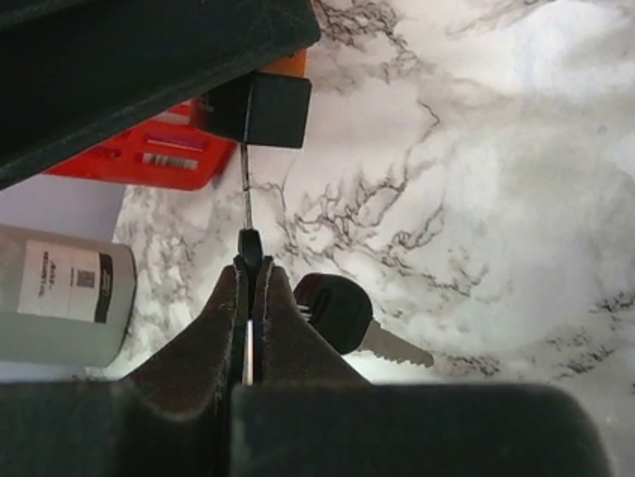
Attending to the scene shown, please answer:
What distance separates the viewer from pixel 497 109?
0.207m

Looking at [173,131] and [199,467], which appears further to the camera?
[173,131]

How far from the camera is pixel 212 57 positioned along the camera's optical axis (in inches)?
4.50

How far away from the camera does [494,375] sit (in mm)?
188

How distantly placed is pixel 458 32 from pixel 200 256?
22.6 cm

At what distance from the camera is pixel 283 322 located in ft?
0.349

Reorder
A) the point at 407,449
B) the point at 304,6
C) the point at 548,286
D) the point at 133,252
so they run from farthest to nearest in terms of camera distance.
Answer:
1. the point at 133,252
2. the point at 548,286
3. the point at 304,6
4. the point at 407,449

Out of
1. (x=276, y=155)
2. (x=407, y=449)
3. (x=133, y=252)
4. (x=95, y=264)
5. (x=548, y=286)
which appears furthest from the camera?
(x=133, y=252)

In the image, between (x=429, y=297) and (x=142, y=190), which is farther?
(x=142, y=190)

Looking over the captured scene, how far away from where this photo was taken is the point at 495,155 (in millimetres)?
204

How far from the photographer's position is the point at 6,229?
445 millimetres

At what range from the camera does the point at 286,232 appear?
0.305 meters

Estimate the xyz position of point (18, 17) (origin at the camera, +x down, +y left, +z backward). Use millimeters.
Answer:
(-36, 49, -92)

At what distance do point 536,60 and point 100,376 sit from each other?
1.476 ft

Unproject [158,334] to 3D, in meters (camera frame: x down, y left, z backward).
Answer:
(0.069, 0.114, -0.420)

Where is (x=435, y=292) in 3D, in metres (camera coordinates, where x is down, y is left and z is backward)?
(0.019, -0.042, -0.214)

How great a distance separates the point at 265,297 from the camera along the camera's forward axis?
12.2 centimetres

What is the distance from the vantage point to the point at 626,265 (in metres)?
0.161

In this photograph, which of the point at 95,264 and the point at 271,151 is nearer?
the point at 271,151

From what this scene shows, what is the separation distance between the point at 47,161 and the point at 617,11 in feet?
0.544

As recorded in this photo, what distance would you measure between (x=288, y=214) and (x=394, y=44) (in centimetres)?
10.0

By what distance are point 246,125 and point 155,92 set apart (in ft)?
0.089

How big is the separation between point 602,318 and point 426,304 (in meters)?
0.065
